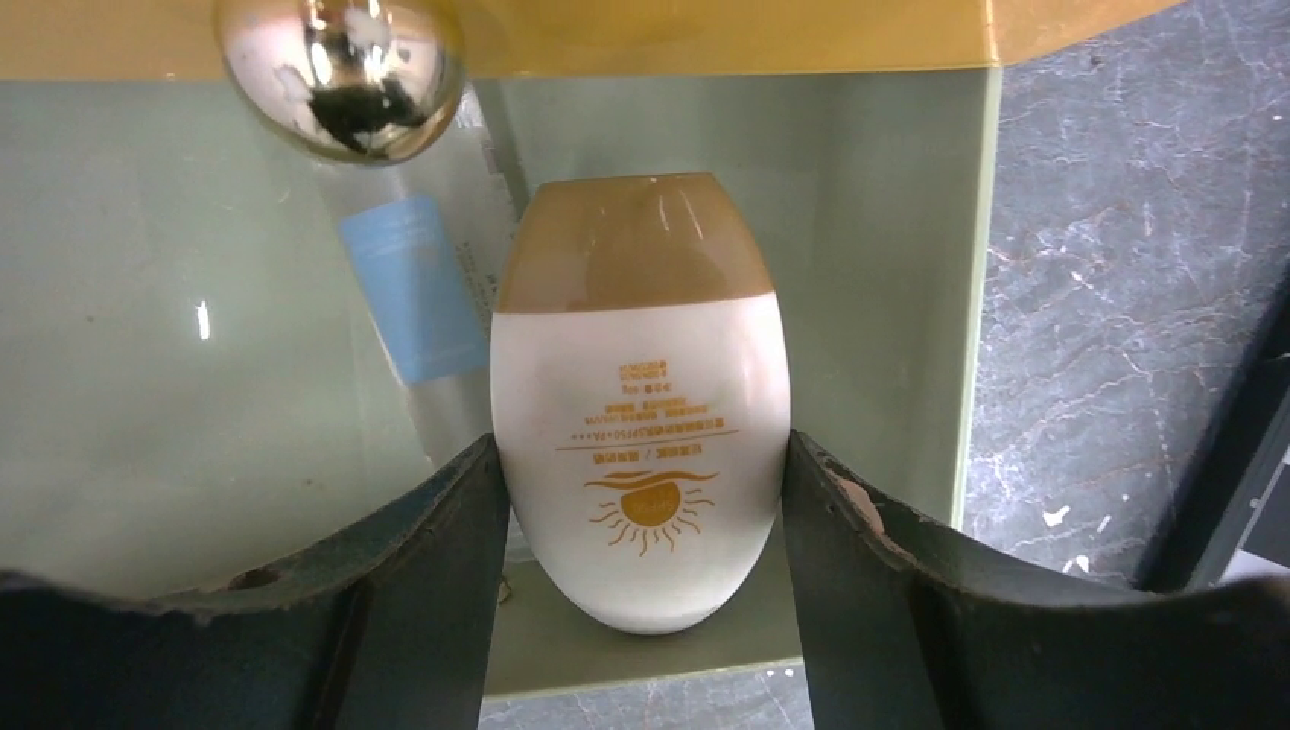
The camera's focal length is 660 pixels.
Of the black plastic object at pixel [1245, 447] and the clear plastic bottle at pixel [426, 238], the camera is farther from the black plastic object.
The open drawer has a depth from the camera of 19 cm.
